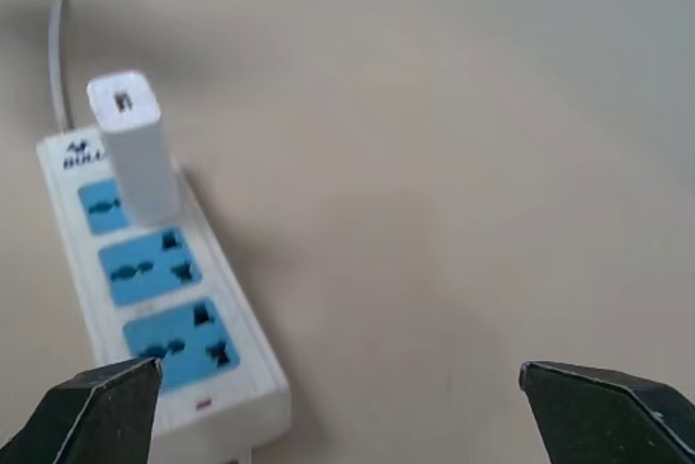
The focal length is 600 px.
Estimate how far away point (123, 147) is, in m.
0.212
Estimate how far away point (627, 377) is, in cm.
8.1
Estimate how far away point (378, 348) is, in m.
0.243
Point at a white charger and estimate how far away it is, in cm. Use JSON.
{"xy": [123, 100], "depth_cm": 21.6}
